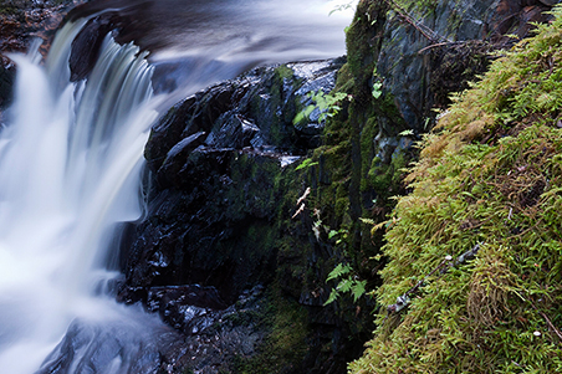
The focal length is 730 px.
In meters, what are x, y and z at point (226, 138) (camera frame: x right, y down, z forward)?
(-0.36, -0.32, 4.83)

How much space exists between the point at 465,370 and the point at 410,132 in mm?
1621

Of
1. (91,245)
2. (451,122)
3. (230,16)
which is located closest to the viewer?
(451,122)

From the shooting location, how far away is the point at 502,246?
1.86 meters

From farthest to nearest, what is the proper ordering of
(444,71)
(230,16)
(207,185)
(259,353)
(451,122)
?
(230,16)
(207,185)
(259,353)
(444,71)
(451,122)

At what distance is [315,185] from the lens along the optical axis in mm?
4044

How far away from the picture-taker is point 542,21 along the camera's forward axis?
3.30 m

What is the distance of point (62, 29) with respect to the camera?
7.15 meters

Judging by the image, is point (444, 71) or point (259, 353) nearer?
point (444, 71)

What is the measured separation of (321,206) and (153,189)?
178cm

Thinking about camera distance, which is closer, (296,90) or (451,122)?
(451,122)

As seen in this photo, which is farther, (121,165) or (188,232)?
(121,165)

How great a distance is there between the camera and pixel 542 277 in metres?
1.79

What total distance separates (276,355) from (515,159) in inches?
92.1

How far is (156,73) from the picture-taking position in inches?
237

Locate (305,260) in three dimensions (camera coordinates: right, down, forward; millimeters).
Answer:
(119, 386, 4085)

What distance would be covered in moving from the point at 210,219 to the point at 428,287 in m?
3.01

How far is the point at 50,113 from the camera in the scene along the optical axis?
6.82m

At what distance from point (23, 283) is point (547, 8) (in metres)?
4.39

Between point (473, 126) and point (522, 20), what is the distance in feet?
4.25

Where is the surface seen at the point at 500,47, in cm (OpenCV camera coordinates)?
(87, -57, 301)

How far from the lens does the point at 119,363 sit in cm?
477

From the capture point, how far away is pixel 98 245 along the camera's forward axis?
18.7 ft
